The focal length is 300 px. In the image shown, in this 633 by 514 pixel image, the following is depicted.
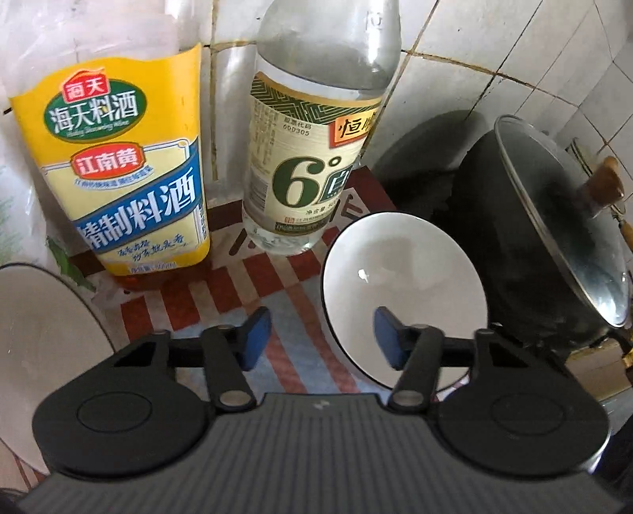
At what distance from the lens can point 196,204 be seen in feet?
0.42

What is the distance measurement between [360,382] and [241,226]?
0.14 metres

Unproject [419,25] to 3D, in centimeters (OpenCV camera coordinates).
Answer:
(7.3, -16.0, 16.1)

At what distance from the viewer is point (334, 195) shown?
17.1 centimetres

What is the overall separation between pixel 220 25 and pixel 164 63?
0.240ft

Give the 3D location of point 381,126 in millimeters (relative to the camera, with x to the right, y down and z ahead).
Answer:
(58, -111, 255)

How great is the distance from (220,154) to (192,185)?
0.08m

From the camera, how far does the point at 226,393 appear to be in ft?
0.20

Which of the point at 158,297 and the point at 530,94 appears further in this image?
the point at 530,94

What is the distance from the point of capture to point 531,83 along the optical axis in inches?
11.62

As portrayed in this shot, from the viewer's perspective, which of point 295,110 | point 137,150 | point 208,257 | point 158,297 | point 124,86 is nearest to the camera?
point 124,86

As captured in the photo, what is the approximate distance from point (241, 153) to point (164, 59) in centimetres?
13.0

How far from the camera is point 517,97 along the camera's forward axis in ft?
1.03

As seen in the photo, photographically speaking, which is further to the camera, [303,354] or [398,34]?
[303,354]

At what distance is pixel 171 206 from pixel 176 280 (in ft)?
0.29

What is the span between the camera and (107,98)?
6.2 cm

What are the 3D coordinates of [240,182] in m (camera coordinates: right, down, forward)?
(-0.060, -0.049, 0.217)

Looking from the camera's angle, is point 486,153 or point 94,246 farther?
point 486,153

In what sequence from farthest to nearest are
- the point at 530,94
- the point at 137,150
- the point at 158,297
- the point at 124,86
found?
the point at 530,94, the point at 158,297, the point at 137,150, the point at 124,86

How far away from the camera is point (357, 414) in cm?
5.5

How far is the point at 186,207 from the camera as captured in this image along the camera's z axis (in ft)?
0.40

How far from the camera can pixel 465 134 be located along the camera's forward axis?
0.34 meters

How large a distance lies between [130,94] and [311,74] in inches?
2.73
